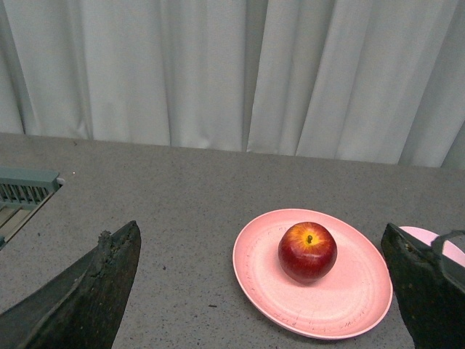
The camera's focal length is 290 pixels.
Suppose the apple were carried across to the other side of the gripper. Would the gripper then be to the left of it, as the camera sees it? no
After spinning the image half a turn, is the apple on the left-hand side? yes
To push the plate at (347, 302) off the nearer of the photo's left and right edges, which side of it do I poke, left or right? left
If a spotlight crossed the photo starting at the right edge, would it light the plate at (347, 302) before or after lighting the centre? before
